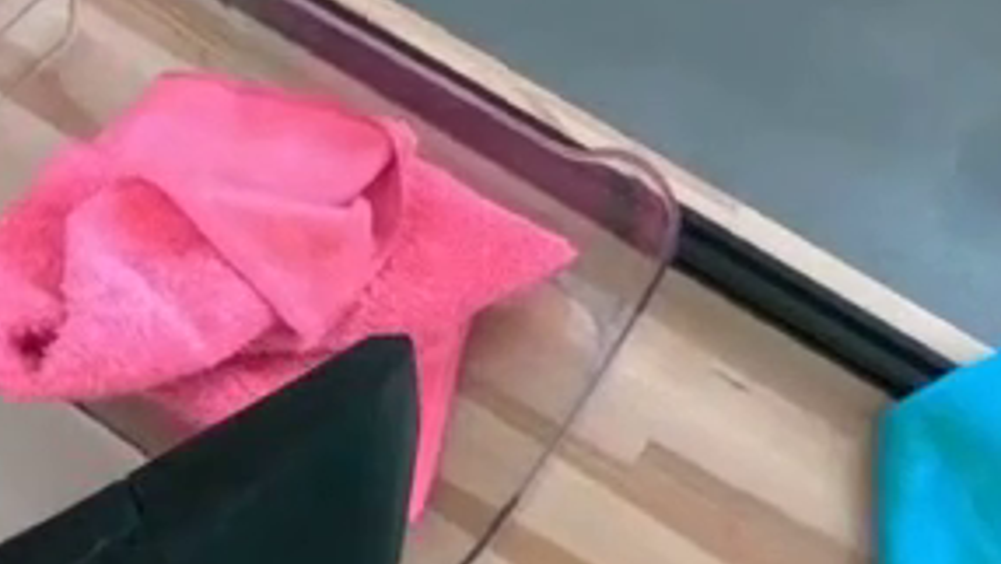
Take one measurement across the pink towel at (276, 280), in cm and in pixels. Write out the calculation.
Physical span ≈ 17.6 cm
Edge pixels: (10, 204), (465, 334)
Apparent span = √((465 - 10)² + (334 - 204)²) = 473 px
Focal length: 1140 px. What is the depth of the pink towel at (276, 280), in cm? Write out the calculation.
Depth = focal length · physical span / apparent span = 1140 · 17.6 / 473 = 42.4 cm
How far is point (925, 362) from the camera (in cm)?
47.2
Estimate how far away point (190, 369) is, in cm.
38.6
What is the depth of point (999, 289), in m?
1.481
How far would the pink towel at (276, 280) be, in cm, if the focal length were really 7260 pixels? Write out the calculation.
Depth = focal length · physical span / apparent span = 7260 · 17.6 / 473 = 270.1 cm
